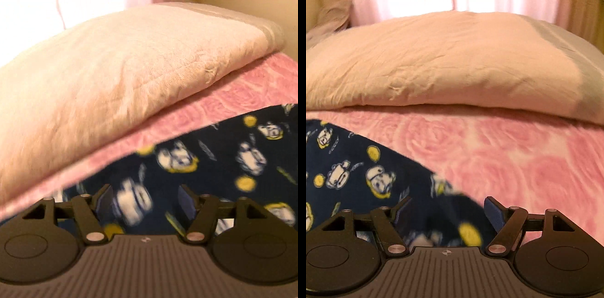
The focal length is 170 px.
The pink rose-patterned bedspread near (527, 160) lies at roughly 25.7cm from the camera.
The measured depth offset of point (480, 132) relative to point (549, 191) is 7.5cm.
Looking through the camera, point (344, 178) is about 22.5cm away.
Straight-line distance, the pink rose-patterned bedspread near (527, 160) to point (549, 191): 6.2cm.
